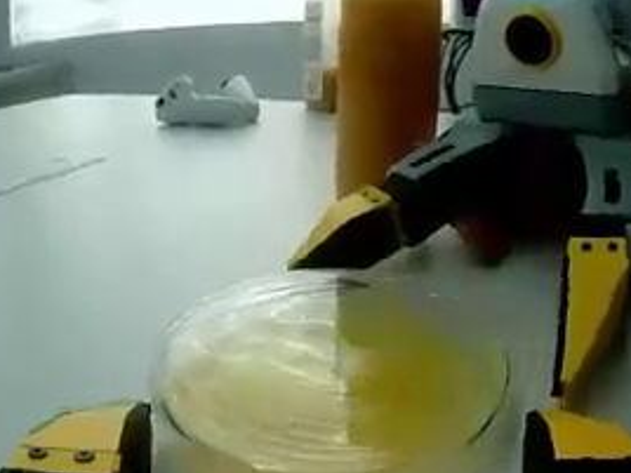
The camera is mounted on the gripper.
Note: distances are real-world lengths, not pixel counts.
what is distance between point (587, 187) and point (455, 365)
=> 0.092 m
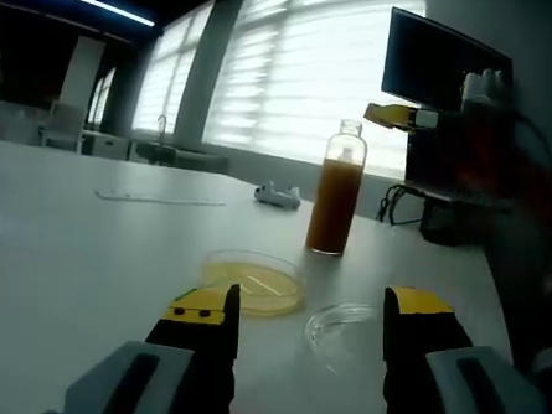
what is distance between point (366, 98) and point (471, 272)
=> 1.243 m
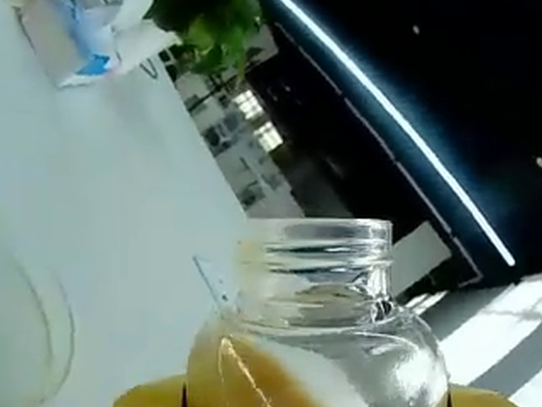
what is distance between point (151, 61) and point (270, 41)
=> 4.473 m
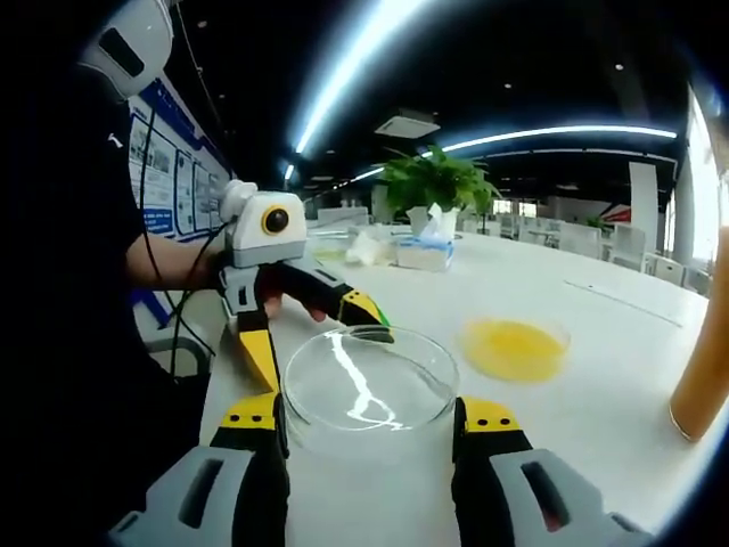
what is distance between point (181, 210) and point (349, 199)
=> 3.889 m
